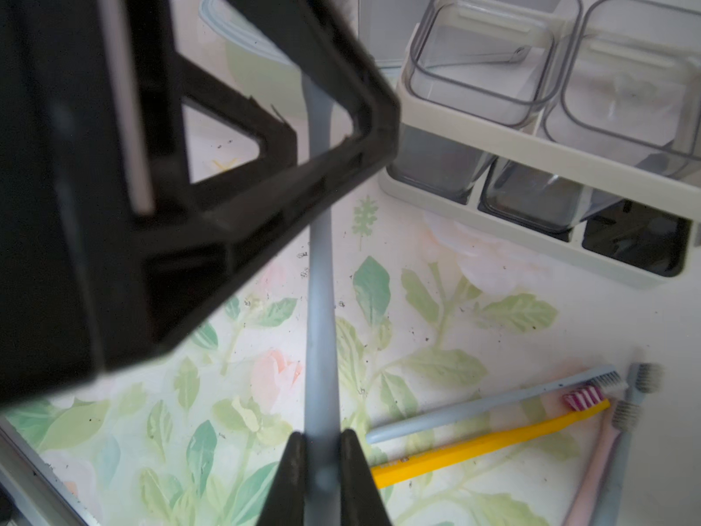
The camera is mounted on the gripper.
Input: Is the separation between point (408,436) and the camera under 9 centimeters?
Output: No
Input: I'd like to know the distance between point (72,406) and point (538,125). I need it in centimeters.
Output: 37.7 centimeters
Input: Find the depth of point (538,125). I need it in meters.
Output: 0.167 meters
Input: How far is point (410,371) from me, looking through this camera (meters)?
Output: 0.230 meters
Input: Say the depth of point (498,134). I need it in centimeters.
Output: 17.0 centimeters
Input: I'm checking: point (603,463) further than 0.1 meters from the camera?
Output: Yes
